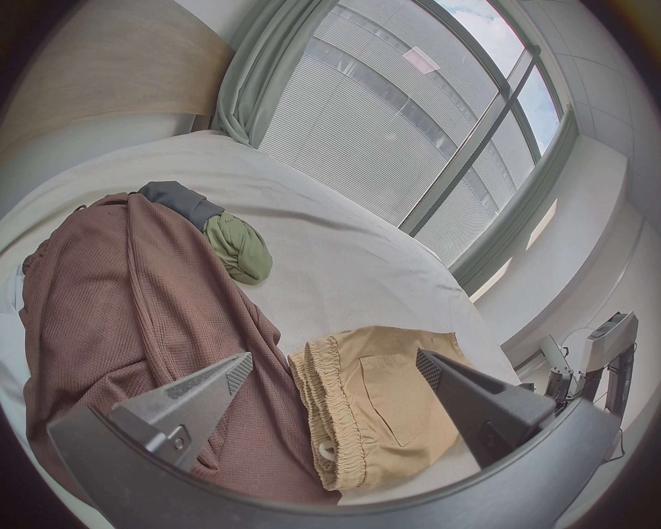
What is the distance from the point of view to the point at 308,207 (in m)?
0.577

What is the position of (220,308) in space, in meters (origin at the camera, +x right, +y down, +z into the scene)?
(-0.119, 0.047, 0.171)

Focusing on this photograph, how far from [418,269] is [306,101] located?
45.17 inches

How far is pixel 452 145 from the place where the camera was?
1.058 meters

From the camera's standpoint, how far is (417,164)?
3.769ft

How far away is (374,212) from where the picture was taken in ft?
4.510

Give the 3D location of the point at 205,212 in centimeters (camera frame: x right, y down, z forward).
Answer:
(-18.6, -7.8, 22.7)

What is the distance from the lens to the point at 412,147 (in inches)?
42.13

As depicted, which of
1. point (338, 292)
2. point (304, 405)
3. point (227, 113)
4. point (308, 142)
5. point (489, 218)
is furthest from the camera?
point (489, 218)

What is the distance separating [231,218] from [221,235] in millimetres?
48

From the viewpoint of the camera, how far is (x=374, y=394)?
0.648ft

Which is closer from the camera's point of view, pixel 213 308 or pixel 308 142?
pixel 213 308

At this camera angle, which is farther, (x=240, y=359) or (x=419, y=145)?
(x=419, y=145)

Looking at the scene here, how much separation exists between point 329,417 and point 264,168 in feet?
2.672

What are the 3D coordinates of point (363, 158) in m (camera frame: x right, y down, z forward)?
(0.223, -0.722, 1.095)

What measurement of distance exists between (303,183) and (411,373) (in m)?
0.855

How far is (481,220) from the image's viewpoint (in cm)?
136.5

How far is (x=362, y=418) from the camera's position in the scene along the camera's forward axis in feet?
0.497

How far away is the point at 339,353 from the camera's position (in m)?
0.185

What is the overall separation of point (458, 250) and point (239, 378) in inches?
78.56

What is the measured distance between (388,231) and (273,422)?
1028 millimetres

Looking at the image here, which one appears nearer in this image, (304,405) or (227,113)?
(304,405)

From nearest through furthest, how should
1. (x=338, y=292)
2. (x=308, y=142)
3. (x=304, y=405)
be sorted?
(x=304, y=405), (x=338, y=292), (x=308, y=142)
